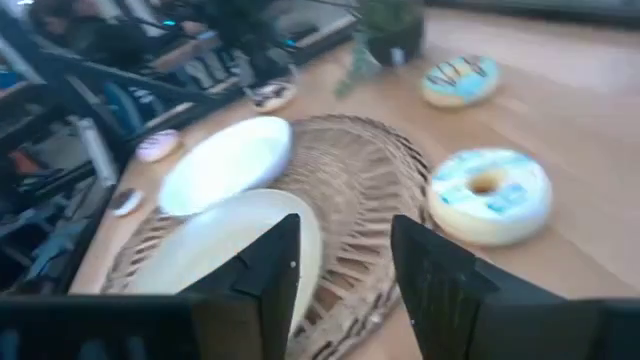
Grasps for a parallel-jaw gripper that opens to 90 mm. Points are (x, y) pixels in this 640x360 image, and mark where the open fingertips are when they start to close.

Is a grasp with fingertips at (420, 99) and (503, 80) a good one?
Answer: Yes

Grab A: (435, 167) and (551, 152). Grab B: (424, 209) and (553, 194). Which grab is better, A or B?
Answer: B

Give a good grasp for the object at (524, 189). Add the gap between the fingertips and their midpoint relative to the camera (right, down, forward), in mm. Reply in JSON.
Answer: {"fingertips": [[425, 210], [557, 202]], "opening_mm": 90, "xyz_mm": [126, 20, 245]}

